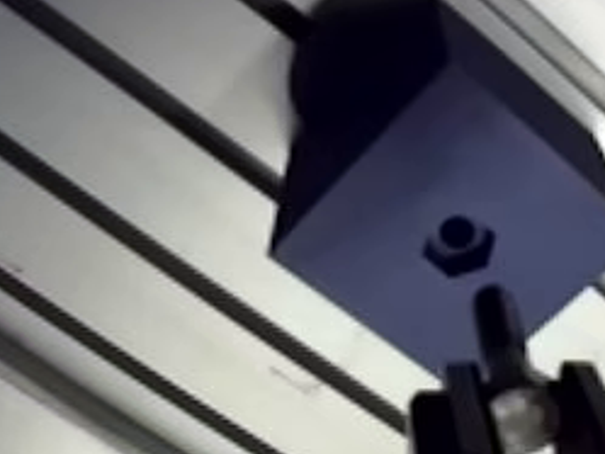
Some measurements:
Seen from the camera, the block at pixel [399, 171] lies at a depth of 242 mm.
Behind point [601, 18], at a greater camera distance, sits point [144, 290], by 63 mm.
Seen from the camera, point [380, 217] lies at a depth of 249 mm.
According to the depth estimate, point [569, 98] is 301 mm from the camera.
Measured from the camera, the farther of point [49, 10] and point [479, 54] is point [49, 10].
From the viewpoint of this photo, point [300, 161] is 290 mm away.
